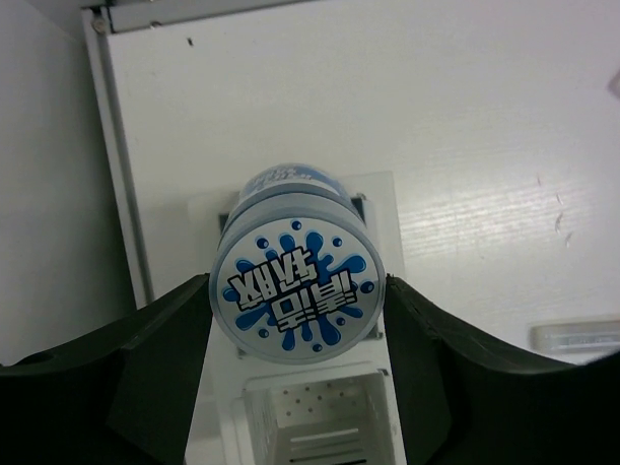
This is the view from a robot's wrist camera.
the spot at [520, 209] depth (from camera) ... 33.3 centimeters
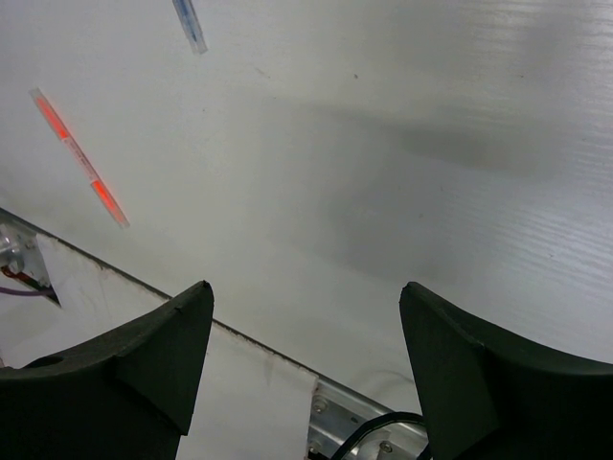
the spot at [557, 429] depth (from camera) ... 5.8 centimeters
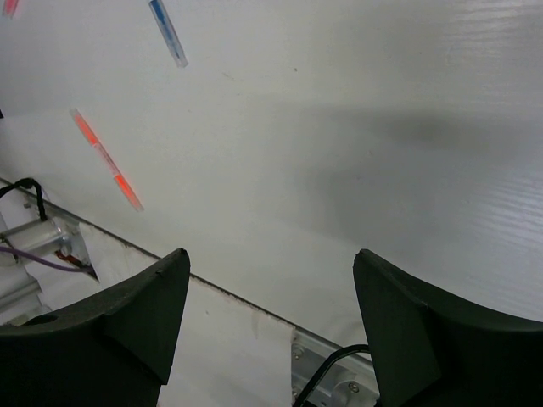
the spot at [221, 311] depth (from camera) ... 39.3 centimeters
